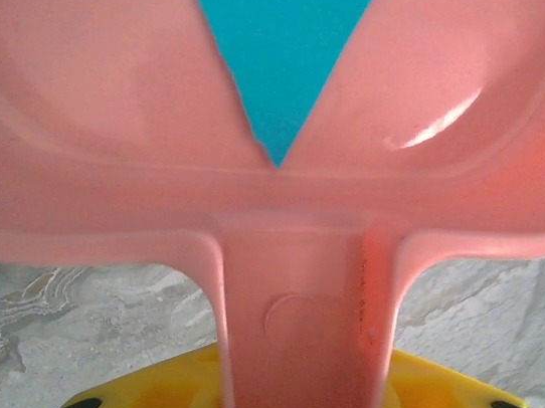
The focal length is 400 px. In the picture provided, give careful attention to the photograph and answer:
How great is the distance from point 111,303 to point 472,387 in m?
0.175

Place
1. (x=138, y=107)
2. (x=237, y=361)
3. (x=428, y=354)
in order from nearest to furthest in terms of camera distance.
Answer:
(x=237, y=361)
(x=138, y=107)
(x=428, y=354)

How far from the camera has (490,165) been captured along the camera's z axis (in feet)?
0.260

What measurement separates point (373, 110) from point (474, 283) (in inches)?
6.83

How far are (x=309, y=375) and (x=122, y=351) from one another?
166 mm

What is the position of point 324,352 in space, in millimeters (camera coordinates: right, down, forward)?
(8, 23, 60)

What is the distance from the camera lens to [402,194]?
75mm

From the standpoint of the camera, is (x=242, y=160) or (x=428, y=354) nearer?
(x=242, y=160)

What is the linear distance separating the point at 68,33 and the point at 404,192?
7.2cm

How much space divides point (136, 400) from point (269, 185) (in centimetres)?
4.5

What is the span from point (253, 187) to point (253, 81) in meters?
0.022

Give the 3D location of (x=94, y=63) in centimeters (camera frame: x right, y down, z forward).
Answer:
(-3.6, -2.8, 8.1)

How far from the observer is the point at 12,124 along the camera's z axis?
78 millimetres

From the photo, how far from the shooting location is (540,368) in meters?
0.226

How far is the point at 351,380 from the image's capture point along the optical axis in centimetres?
6.1

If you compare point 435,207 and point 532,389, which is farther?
point 532,389

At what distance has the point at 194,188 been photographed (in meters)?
0.077

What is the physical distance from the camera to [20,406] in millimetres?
194

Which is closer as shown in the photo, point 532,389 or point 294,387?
point 294,387

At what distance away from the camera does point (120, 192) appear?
74 mm

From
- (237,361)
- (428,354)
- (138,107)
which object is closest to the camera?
(237,361)

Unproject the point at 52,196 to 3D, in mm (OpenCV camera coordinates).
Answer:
(-37, -1, 68)

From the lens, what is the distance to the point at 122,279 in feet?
0.641
